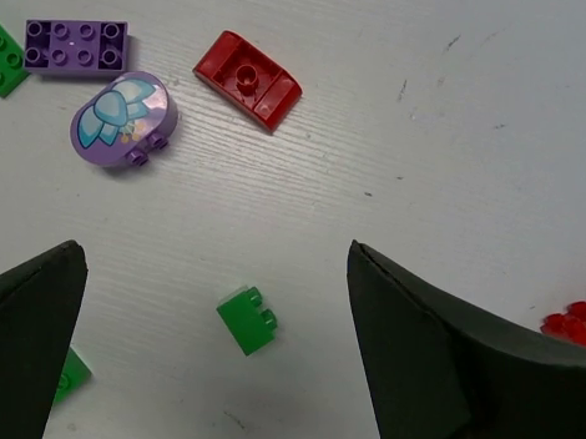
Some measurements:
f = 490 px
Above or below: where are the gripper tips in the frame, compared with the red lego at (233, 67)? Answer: Below.
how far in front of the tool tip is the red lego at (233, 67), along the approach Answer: Approx. 16.7 cm.
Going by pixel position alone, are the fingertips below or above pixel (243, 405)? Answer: Above.
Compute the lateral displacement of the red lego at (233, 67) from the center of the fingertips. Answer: 0.4 cm right.
